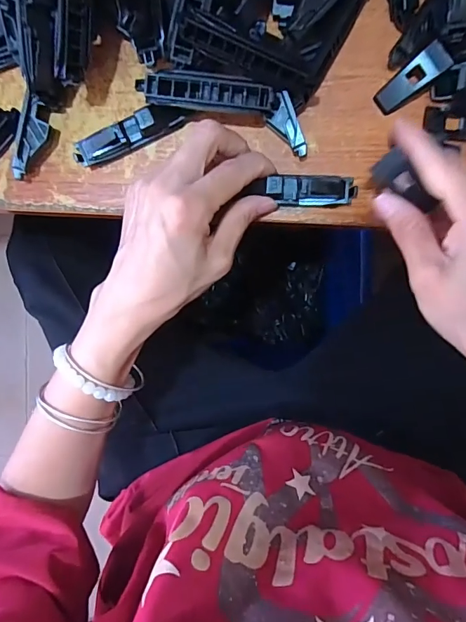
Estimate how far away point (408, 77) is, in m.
0.25
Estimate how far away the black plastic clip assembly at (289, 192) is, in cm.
26.6
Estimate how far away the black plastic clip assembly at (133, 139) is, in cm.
26.6
